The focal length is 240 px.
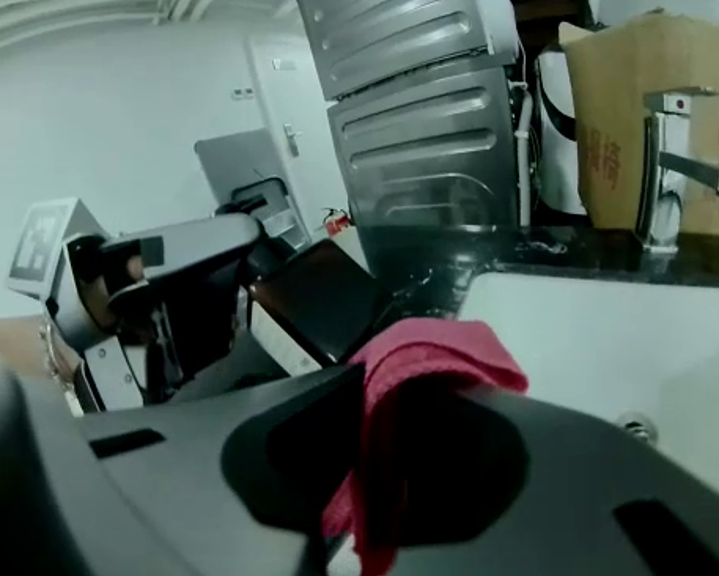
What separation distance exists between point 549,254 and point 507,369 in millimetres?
209

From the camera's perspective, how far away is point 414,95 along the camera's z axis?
437mm

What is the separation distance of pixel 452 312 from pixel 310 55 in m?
3.11

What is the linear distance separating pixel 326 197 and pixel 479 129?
2264mm

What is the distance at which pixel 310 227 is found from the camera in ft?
7.88

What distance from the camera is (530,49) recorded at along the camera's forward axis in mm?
947

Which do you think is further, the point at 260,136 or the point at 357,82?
the point at 260,136

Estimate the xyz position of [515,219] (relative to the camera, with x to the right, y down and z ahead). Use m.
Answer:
(0.380, -0.160, 0.490)

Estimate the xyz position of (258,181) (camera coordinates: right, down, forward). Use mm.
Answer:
(-799, -801, 1677)

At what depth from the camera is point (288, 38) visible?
1.63 meters

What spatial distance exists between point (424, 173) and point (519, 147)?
0.24 meters

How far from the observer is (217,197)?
58.14 inches

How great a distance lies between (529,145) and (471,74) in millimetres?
210

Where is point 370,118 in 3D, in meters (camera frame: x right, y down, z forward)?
(0.021, -0.447, 0.535)

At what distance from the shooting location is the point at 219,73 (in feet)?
4.42

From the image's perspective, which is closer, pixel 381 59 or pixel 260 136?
pixel 381 59

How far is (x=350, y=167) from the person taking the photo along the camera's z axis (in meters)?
0.67

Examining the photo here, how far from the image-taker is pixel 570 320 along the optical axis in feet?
0.52

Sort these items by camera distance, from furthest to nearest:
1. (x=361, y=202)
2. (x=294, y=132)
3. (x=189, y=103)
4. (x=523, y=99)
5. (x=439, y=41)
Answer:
(x=294, y=132), (x=189, y=103), (x=361, y=202), (x=523, y=99), (x=439, y=41)

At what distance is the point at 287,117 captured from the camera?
1.92 m

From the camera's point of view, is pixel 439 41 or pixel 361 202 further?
pixel 361 202

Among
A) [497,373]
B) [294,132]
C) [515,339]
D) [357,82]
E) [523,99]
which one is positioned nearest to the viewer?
[497,373]

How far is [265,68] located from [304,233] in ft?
5.41
